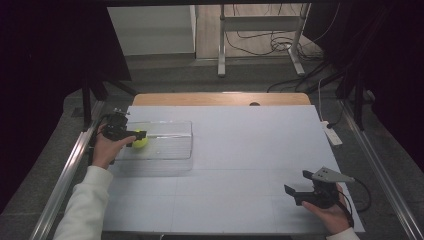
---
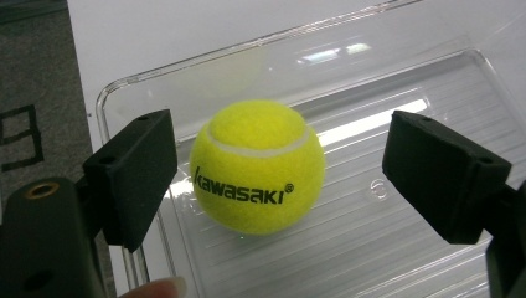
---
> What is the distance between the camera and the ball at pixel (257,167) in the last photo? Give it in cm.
11.2 cm
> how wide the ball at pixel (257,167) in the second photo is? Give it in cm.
6.3 cm
